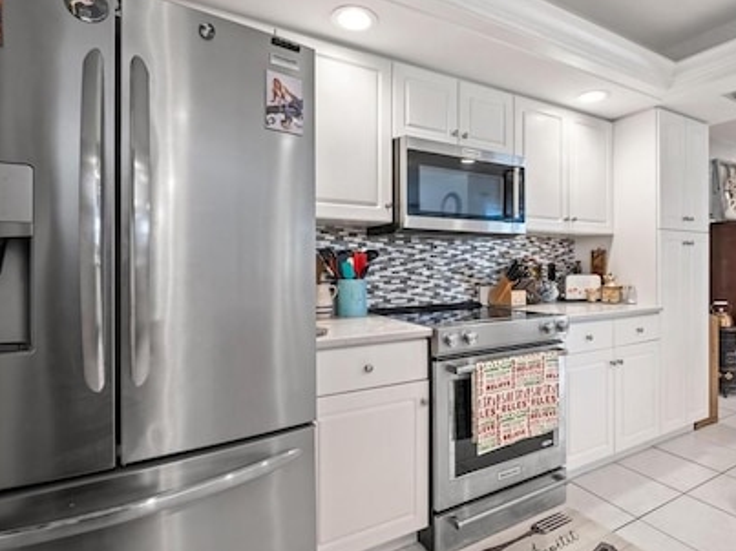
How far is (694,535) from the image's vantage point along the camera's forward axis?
6.03 feet

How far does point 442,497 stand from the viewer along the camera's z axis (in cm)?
186

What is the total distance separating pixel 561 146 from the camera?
271cm

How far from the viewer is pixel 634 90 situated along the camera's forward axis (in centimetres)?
237

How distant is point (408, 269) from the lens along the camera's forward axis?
2.55 metres

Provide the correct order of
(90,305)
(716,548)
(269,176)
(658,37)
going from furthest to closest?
(658,37) > (716,548) > (269,176) > (90,305)

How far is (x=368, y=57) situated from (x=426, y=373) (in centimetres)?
149

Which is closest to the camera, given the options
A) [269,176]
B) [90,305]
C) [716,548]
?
[90,305]

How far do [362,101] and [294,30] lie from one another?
1.35ft

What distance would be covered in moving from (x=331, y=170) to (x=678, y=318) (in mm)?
2484

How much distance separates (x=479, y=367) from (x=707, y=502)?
141 centimetres

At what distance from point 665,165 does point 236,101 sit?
278 cm

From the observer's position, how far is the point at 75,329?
3.33 ft

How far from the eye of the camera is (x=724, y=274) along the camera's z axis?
4015mm

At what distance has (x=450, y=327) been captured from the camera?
185 cm

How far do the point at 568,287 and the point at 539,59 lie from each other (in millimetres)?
1537

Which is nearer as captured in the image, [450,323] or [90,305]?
[90,305]

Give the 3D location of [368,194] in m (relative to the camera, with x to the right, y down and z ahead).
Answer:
(0.02, -0.40, 2.13)

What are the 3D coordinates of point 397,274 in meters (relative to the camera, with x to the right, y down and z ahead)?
(0.19, -0.01, 2.52)

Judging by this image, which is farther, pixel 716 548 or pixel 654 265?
pixel 654 265

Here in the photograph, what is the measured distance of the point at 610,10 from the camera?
2170 mm

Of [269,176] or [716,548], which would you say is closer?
[269,176]

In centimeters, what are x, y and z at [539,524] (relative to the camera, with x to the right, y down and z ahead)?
(80, 113, 201)
